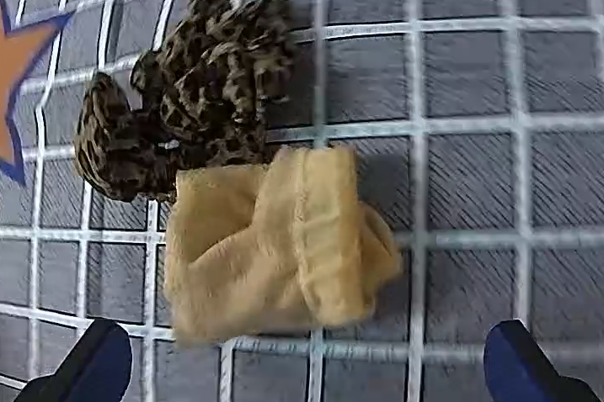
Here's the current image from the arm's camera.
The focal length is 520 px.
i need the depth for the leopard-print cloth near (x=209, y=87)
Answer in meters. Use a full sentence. Measured from the camera, the leopard-print cloth near (x=209, y=87) is 0.20 m away.
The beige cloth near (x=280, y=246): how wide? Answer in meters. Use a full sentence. The estimated width of the beige cloth near (x=280, y=246) is 0.08 m.
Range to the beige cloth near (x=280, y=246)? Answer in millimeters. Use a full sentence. The distance between the lens and the beige cloth near (x=280, y=246) is 173 mm.
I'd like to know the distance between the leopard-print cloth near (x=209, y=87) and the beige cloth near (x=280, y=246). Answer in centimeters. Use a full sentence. The distance from the leopard-print cloth near (x=209, y=87) to the beige cloth near (x=280, y=246) is 7 cm.
